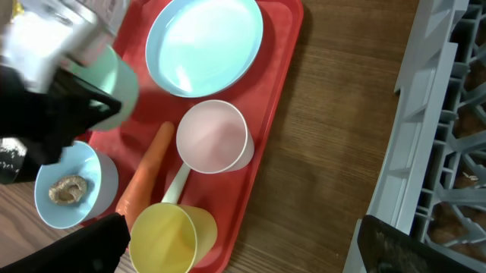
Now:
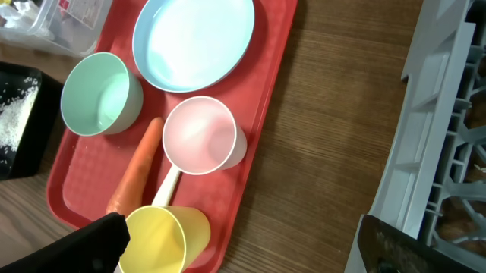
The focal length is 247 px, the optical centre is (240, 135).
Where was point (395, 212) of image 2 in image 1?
[389, 215]
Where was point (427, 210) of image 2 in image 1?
[418, 214]
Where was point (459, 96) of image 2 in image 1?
[445, 108]
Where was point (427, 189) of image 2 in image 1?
[417, 192]
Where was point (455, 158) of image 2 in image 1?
[444, 166]
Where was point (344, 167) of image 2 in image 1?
[341, 174]
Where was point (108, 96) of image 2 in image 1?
hidden
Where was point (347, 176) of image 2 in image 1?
[344, 182]
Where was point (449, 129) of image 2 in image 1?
[438, 138]
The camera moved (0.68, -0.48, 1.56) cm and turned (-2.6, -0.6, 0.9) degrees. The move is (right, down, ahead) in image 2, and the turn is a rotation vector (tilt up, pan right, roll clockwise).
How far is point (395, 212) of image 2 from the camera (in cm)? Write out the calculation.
Match in image 1: (389, 215)
Lens distortion: small
Corrected for the turn = (389, 215) rotated by (2.6, 0.6, -0.9) degrees = (392, 201)
Disparity in y = 201 - 212 = -11 px
Pixels from centre = 201 - 135 = 66 px
Depth = (focal length × move down - pixels from centre × move ahead) / disparity = (247 × (-0.48) - 66 × 1.56) / (-11) = (-118.56 - 102.96) / (-11) = -221.52 / (-11) = 20.1 cm
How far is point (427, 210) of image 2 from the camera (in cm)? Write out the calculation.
Match in image 1: (418, 214)
Lens distortion: small
Corrected for the turn = (418, 214) rotated by (2.6, 0.6, -0.9) degrees = (421, 200)
Disparity in y = 200 - 210 = -10 px
Pixels from centre = 200 - 135 = 65 px
Depth = (focal length × move down - pixels from centre × move ahead) / disparity = (247 × (-0.48) - 65 × 1.56) / (-10) = (-118.56 - 101.4) / (-10) = -219.96 / (-10) = 22.0 cm
